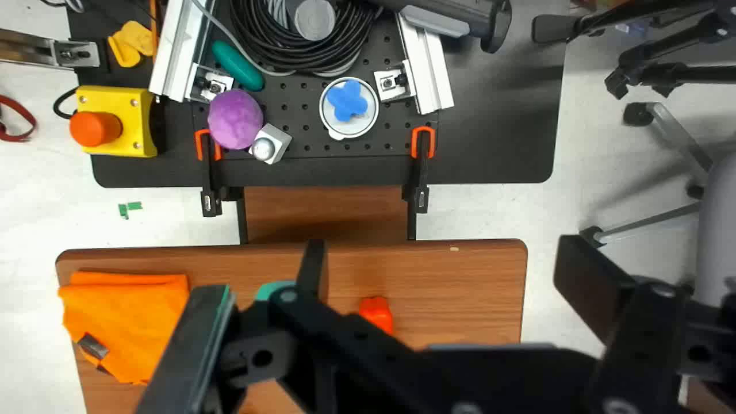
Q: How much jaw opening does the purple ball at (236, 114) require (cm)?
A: 6.0 centimeters
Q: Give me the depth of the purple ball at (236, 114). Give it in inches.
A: 18.4 inches
